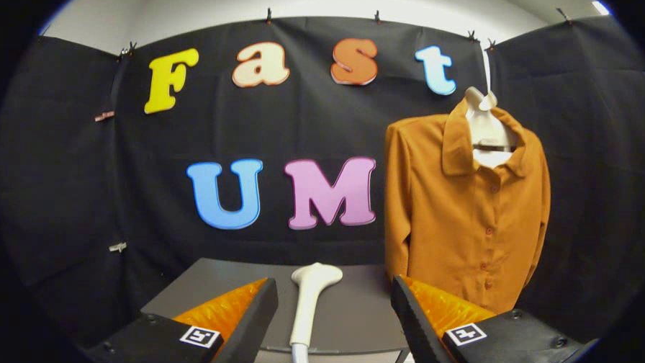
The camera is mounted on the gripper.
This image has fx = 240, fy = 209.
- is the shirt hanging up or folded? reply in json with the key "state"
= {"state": "hanging"}
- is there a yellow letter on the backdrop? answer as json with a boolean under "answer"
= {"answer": true}
- Distance of the grey table located at (353, 318) from camera < 20 cm? True or false?
= false
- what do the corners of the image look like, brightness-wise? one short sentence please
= the corners are dark from heavy vignetting.
- Find the depth of the point at (235, 54). In centimetres, please. Leave out the unit.
= 81.5
- Which one's further back, the orange button-up shirt located at (464, 214) or the point at (232, 101)?
= point at (232, 101)
